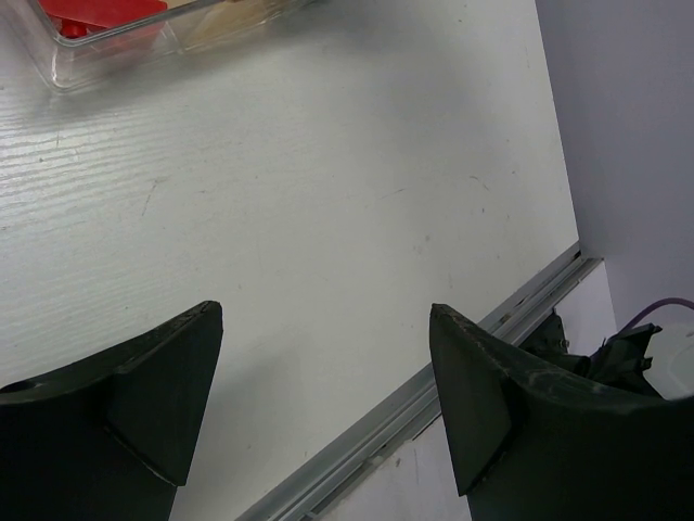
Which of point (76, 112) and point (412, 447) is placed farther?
point (412, 447)

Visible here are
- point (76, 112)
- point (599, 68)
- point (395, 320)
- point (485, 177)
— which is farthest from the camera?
point (599, 68)

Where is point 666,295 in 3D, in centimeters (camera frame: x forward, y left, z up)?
(61.8, -48.1, -4.6)

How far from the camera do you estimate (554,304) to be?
0.54m

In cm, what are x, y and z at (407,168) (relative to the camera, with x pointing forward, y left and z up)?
(37.4, -6.0, 8.4)

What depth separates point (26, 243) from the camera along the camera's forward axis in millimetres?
198

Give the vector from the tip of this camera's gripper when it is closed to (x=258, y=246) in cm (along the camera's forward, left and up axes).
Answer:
(12.8, 4.7, 2.8)

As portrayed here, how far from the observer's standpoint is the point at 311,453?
0.30 m

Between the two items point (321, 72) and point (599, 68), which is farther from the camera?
point (599, 68)

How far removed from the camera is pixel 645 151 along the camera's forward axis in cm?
56.9

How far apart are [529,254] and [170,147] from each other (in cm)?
42.7

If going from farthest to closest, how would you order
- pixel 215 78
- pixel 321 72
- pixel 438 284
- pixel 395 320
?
pixel 438 284, pixel 395 320, pixel 321 72, pixel 215 78

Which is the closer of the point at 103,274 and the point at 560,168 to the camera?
the point at 103,274

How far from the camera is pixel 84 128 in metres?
0.21

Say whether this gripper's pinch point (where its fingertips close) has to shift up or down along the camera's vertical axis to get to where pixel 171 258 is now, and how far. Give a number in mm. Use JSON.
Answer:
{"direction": "up", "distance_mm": 20}

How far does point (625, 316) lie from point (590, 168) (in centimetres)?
24.3

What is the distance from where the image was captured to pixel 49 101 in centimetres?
20.6

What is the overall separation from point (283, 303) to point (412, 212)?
153mm

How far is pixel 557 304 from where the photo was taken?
1.801 ft

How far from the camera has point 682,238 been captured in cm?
57.8

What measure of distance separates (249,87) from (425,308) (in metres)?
0.23

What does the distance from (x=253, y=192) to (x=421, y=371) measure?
0.22 meters

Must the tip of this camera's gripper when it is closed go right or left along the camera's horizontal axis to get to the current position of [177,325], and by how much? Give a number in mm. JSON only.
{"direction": "left", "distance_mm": 39}

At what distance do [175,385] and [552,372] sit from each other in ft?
0.29

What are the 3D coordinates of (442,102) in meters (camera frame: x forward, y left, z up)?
(0.410, -0.101, 0.157)

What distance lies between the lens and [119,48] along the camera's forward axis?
223 mm

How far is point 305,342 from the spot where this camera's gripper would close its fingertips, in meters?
0.15
